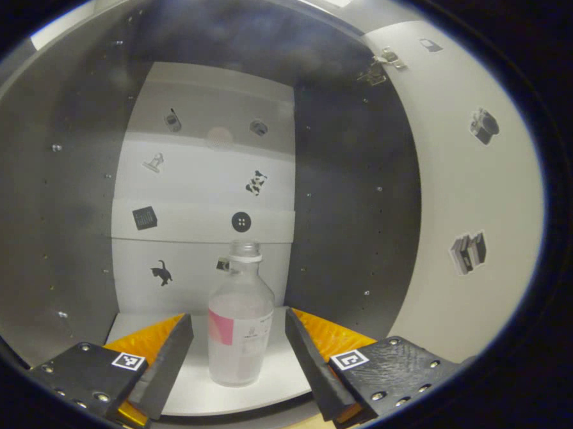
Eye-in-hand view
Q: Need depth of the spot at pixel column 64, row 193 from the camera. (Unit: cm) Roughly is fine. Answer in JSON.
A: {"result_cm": 11}
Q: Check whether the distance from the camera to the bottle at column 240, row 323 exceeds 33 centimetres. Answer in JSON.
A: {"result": false}
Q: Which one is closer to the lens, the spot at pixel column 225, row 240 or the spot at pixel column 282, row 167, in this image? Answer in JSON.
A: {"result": "spot at pixel column 225, row 240"}
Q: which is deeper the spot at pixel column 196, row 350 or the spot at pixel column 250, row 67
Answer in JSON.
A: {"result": "spot at pixel column 250, row 67"}
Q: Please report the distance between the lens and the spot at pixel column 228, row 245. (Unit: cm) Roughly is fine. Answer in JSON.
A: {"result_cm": 38}
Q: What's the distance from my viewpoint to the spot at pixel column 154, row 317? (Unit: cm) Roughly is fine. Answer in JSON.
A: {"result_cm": 29}
